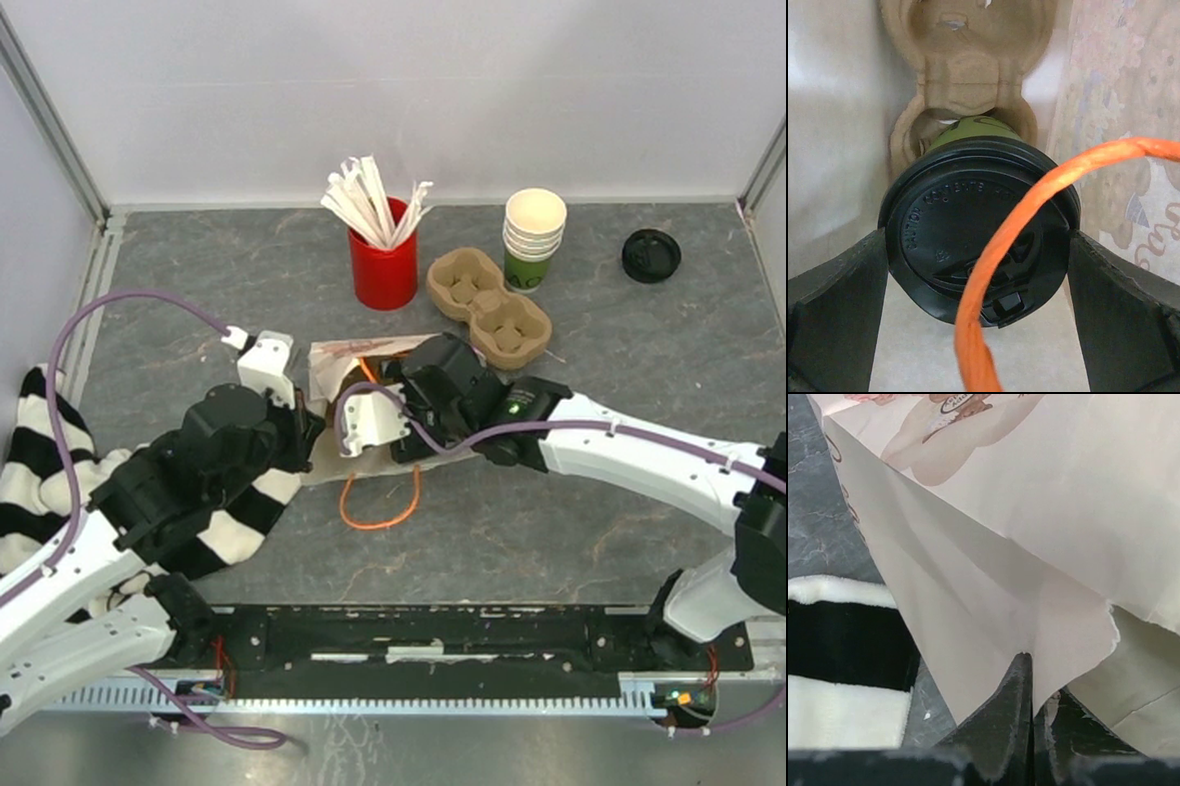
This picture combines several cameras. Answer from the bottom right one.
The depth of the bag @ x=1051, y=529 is 0.111 m.
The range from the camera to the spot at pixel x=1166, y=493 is 0.090 m.
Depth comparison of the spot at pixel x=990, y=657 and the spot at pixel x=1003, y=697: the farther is the spot at pixel x=990, y=657.
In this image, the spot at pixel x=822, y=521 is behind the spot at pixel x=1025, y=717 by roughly 0.252 m.
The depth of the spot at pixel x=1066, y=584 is 0.114 m.
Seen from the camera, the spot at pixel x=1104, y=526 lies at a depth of 0.100 m.
